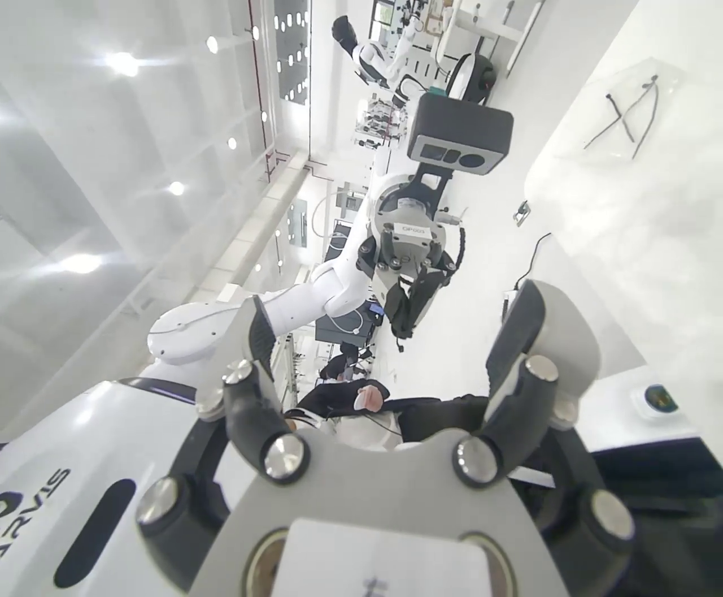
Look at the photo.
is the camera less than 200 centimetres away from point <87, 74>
No.
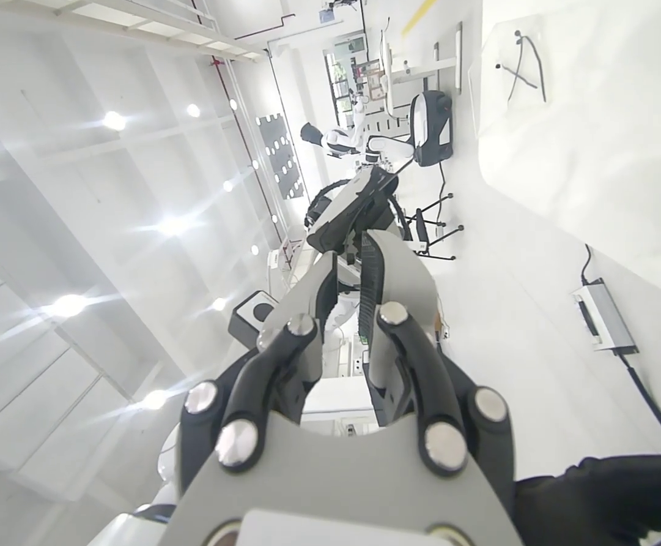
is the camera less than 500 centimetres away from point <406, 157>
Yes.
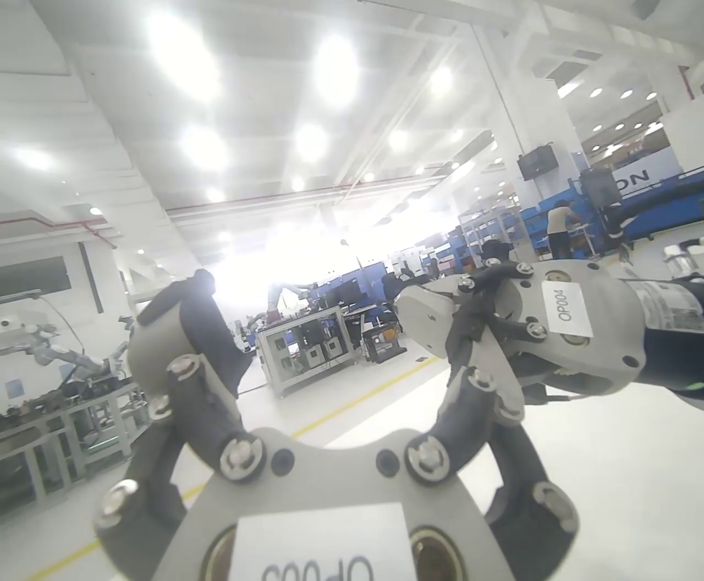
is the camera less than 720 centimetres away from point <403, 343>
Yes.
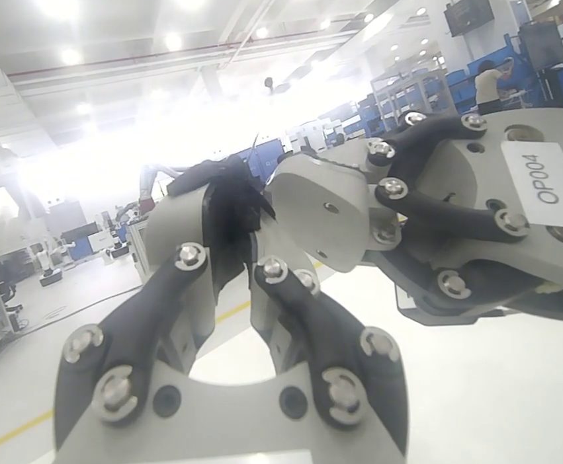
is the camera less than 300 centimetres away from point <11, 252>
No.
